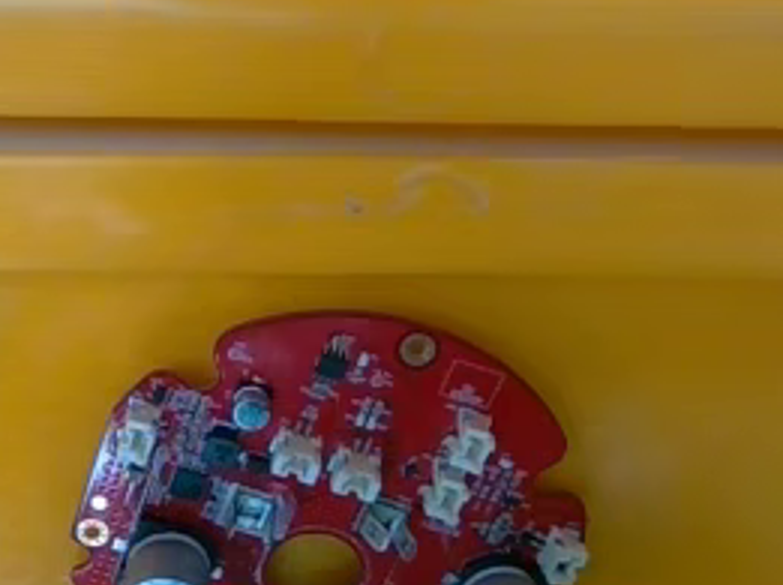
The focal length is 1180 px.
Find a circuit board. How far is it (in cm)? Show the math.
Location: (421, 457)
Edges: (76, 516), (583, 516)
Apparent size = 583 - 76 = 507 px
Actual size ≈ 9.4 cm
Depth = focal length * actual size / apparent size = 1180 * 9.4 / 507 = 21.9 cm
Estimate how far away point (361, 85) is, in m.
0.138
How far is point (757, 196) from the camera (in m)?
0.144
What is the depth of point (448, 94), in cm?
13.9
